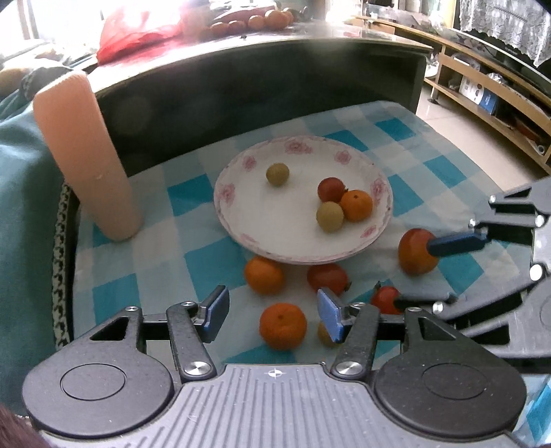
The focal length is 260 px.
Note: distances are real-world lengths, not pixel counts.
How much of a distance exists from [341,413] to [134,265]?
0.24 metres

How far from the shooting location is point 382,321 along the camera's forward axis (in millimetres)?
91

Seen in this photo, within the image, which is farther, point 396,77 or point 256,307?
point 396,77

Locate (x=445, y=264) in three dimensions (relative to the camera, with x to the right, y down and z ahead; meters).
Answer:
(0.169, 0.031, 0.213)

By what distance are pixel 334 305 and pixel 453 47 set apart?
137.7 centimetres

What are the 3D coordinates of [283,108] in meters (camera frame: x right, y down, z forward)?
(0.013, -0.177, 0.338)

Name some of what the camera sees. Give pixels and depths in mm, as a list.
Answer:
- floral plate [238,207]: 251 mm
- mandarin [282,326]: 167 mm
- small tomato [386,299]: 180 mm
- checked tablecloth [220,272]: 223 mm
- tall peach cylinder [86,155]: 163 mm

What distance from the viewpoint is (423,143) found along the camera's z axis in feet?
1.08

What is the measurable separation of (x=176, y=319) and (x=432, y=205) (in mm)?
286

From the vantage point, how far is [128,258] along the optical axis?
232mm

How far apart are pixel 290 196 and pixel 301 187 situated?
0.060 feet

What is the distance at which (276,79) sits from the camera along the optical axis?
11.60 inches

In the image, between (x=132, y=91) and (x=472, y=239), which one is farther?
(x=132, y=91)

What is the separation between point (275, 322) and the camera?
6.61 inches

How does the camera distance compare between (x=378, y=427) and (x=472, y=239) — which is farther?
(x=472, y=239)

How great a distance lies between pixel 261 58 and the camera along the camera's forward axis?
10.29 inches

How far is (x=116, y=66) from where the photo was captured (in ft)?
1.03

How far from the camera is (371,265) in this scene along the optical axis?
0.722ft
